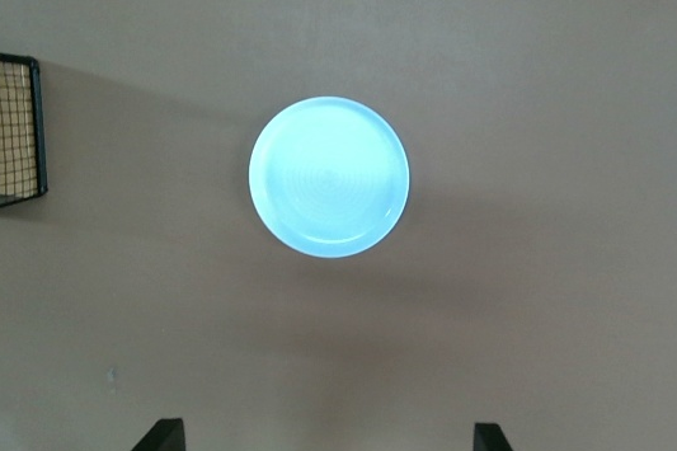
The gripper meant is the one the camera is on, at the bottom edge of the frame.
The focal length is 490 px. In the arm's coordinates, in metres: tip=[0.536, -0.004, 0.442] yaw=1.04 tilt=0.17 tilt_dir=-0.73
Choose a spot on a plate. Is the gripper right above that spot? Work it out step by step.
Plate: pixel (328, 174)
Spot straight below the gripper: (365, 203)
Error right in the picture ~ -0.044 m
Error up in the picture ~ 0.035 m
Picture right, in the arm's axes = (cos(yaw), sin(yaw)) = (cos(1.04), sin(1.04)) = (0.506, 0.862)
Picture up, in the arm's axes = (-sin(yaw), cos(yaw)) = (-0.862, 0.506)
Move = error right * picture right + error up * picture up = -0.044 * (0.506, 0.862) + 0.035 * (-0.862, 0.506) = (-0.052, -0.020) m
Target = tip + move = (0.536, -0.004) + (-0.052, -0.020) = (0.484, -0.024) m
Length of the move = sqrt((-0.052)**2 + (-0.020)**2) = 0.056 m
Lined up (within 0.02 m)? 0.056 >= 0.02, so no
